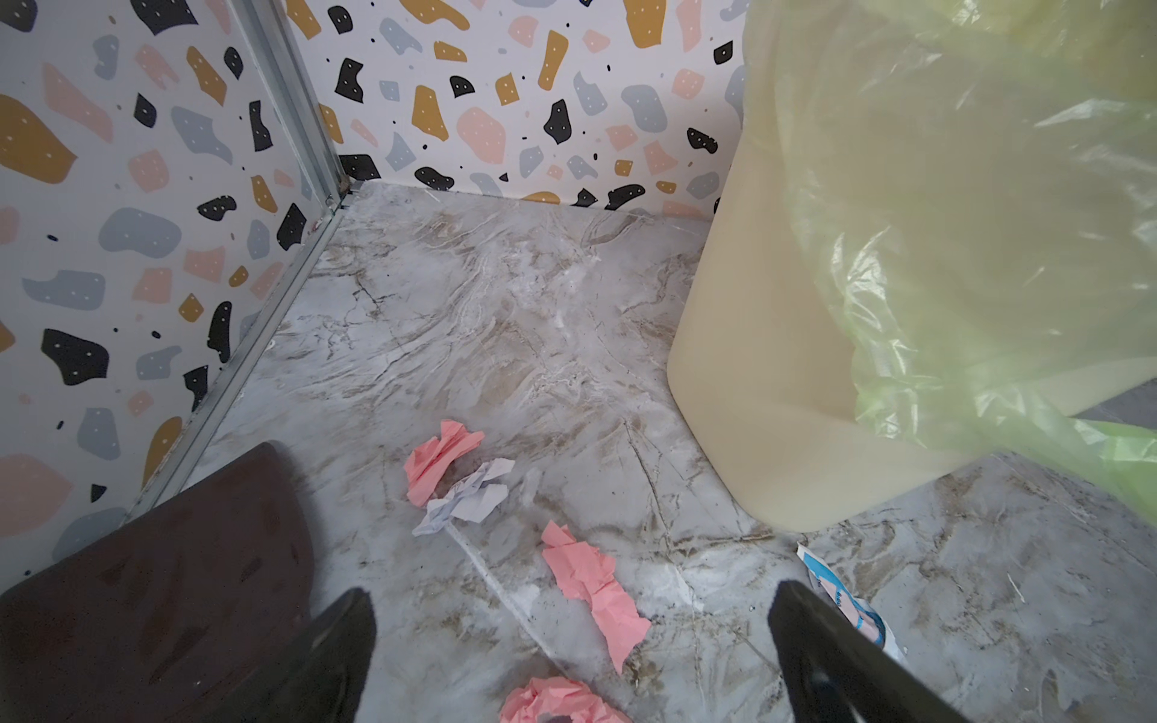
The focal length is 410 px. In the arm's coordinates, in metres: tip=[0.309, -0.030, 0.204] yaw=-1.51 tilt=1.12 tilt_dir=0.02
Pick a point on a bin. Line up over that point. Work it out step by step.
Bin: at (781, 375)
Where the gripper would land: (543, 676)
Gap right in the image ≈ 0.121 m
Gap up in the image ≈ 0.118 m
Image right, in the arm's axes = (cos(yaw), sin(yaw)) = (cos(-1.51), sin(-1.51)) = (0.061, -0.998)
Image up, in the arm's axes = (-sin(yaw), cos(yaw)) = (0.998, 0.061)
Move = gap right × image right + gap up × image up = 0.121 × (0.061, -0.998) + 0.118 × (0.998, 0.061) = (0.125, -0.114) m
Target = tip + move = (0.309, -0.030) + (0.125, -0.114) = (0.434, -0.144) m
Distance to move = √(0.125² + (-0.114)²) = 0.169 m
Lined up before the move (within 0.02 m)? 0.169 ≥ 0.02, so no
